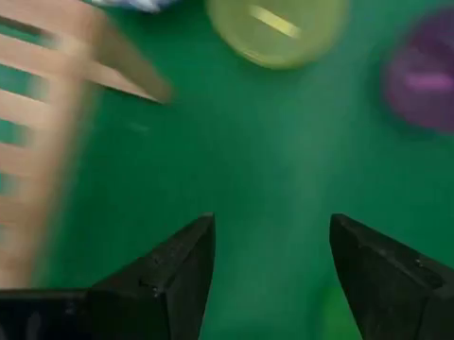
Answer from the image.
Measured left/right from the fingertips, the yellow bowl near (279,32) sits 2.3 cm to the right.
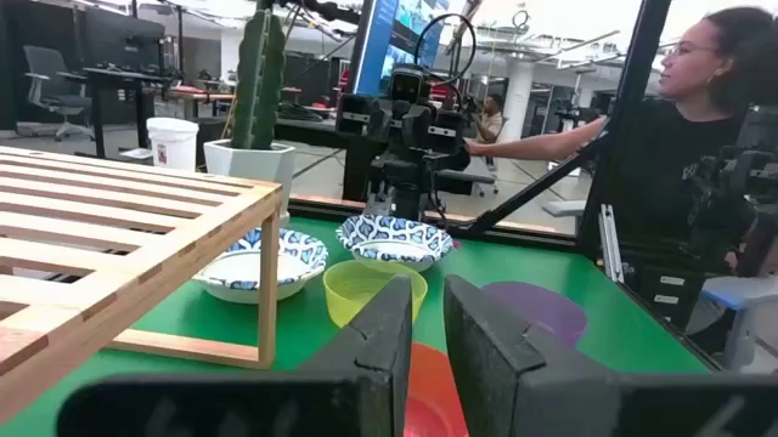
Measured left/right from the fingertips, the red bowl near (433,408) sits 2.3 cm to the right.
